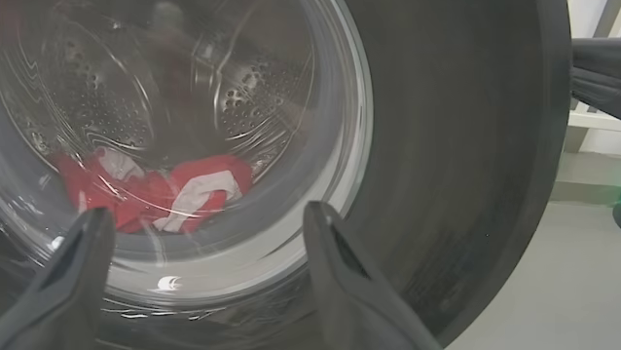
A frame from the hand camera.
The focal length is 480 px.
The surface at (320, 91) is how far from the camera, in m? Leave out the unit.
Answer:
0.372
The surface at (583, 263) from the surface at (326, 116), distance, in m? Leave out the unit.
Answer:
1.062
Is the surface at (602, 221) nearer to the point the photo was taken from than the surface at (5, 142)? Reply YES or NO.
Answer:
NO
Farther one, the surface at (65, 208) or the surface at (348, 251)?
Answer:
surface at (65, 208)
How far does the camera sit from the surface at (326, 116), in m? Leave out the unit.
Answer:
0.379
Is distance camera to the surface at (583, 263) smaller than 2 meters? Reply YES or NO.
Answer:
YES
